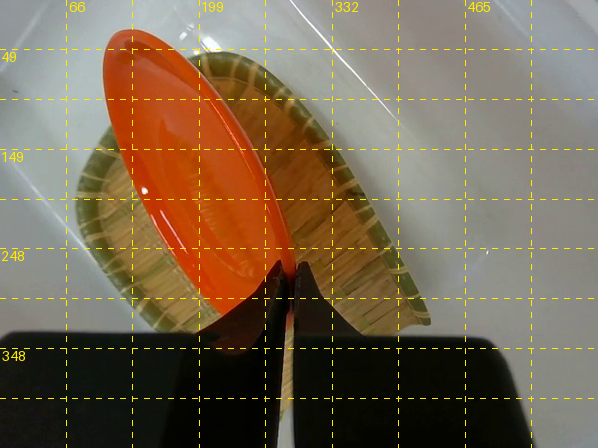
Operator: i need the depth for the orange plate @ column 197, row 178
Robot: ~19.8 cm
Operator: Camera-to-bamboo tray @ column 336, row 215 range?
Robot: ~20.9 cm
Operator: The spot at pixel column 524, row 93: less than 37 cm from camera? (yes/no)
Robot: yes
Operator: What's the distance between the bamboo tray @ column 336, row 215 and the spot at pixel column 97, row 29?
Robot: ~21.5 cm
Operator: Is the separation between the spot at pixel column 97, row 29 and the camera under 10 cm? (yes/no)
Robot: no
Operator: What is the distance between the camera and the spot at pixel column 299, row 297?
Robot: ~10.2 cm
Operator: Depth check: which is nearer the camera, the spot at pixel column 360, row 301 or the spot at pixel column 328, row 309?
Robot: the spot at pixel column 328, row 309
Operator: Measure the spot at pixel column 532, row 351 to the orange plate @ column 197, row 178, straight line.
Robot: ~23.1 cm
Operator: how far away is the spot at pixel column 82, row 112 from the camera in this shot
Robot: ~26.6 cm
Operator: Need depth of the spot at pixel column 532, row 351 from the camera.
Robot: ~23.1 cm
